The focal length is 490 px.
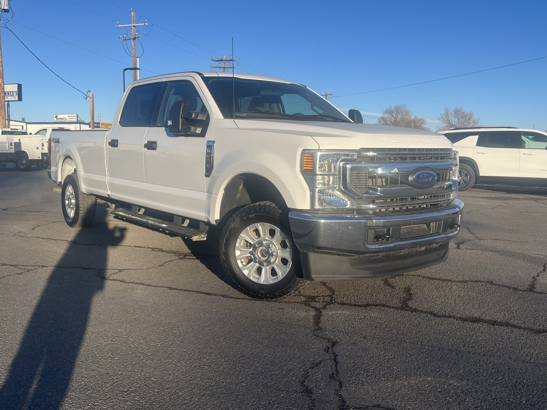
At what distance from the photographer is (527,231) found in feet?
26.2

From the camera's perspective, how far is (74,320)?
4043mm

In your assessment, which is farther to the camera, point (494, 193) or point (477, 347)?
point (494, 193)

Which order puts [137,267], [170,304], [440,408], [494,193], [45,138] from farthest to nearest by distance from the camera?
[45,138] → [494,193] → [137,267] → [170,304] → [440,408]

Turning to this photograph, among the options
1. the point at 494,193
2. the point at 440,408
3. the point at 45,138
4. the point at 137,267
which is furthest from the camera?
the point at 45,138

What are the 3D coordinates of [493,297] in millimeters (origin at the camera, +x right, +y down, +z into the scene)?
(2062, 868, 4625)

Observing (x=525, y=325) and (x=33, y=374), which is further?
(x=525, y=325)

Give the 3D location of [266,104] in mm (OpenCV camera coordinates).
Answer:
(-86, -1146, 5635)

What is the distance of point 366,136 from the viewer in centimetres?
412

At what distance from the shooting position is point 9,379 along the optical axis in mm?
3088

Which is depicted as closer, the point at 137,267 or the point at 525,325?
the point at 525,325

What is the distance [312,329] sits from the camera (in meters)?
3.90

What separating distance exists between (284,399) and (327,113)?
3795 mm

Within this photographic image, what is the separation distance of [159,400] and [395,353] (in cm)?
163

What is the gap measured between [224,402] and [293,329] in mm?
1156

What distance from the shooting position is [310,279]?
4.14 metres

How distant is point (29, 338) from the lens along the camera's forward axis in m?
3.70

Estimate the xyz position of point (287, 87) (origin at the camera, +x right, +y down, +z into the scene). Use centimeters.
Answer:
(18, -146, 617)

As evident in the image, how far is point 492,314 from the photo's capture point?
420 centimetres

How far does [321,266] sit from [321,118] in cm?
212

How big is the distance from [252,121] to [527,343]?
3.07 metres

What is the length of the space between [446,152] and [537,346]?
194 centimetres

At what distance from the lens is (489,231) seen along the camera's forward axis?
799 centimetres
